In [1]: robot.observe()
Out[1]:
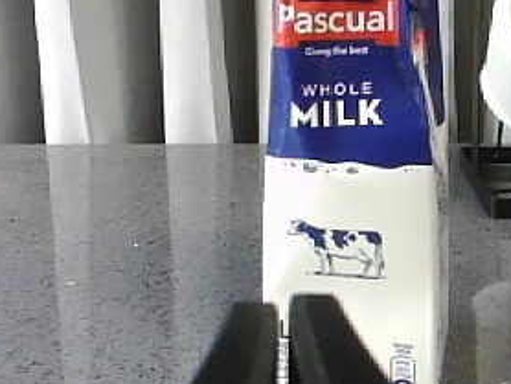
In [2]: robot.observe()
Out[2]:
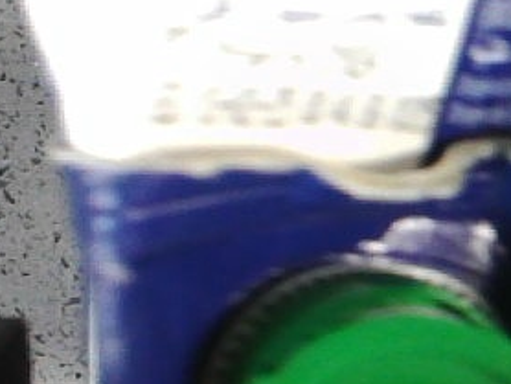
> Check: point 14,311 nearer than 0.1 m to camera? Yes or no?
No.
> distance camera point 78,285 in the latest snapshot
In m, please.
Relative to the camera, point 78,285 in the latest snapshot sits at a depth of 0.271 m.
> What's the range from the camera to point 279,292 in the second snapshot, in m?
Point 279,292 in the second snapshot is at a depth of 0.088 m.
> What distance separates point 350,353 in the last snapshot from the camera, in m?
Point 350,353 in the last snapshot is at a depth of 0.074 m.
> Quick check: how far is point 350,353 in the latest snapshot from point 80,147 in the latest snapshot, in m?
The Euclidean distance from point 350,353 in the latest snapshot to point 80,147 in the latest snapshot measures 0.032 m.
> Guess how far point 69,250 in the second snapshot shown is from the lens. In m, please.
The distance from the camera to point 69,250 in the second snapshot shown is 0.271 m.
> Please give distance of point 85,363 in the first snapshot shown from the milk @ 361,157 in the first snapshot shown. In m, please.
A straight line from point 85,363 in the first snapshot shown to the milk @ 361,157 in the first snapshot shown would be 0.173 m long.
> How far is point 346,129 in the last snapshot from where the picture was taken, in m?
Seen from the camera, point 346,129 in the last snapshot lies at a depth of 0.089 m.
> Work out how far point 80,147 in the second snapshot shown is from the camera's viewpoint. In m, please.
Judging by eye, point 80,147 in the second snapshot shown is 0.086 m from the camera.
